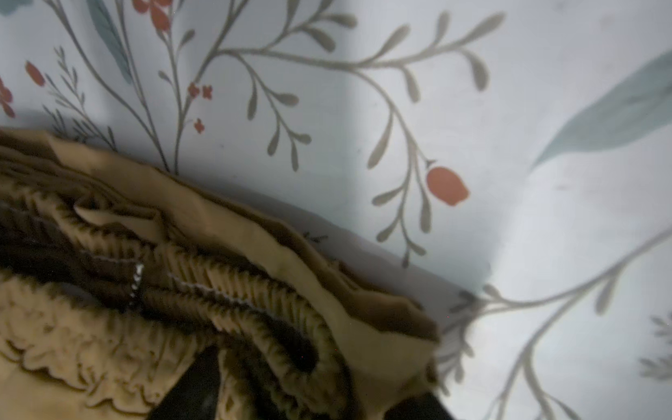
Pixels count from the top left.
Query: How far apart are the spot at (559, 331) and the spot at (292, 218) in real space, point to point?
Result: 7.5 centimetres
Query: How far away from the viewer does the spot at (14, 34) sit?
Result: 8.4 centimetres
Query: What's the distance between the spot at (415, 153) and the spot at (14, 34)?
Result: 14.4 centimetres
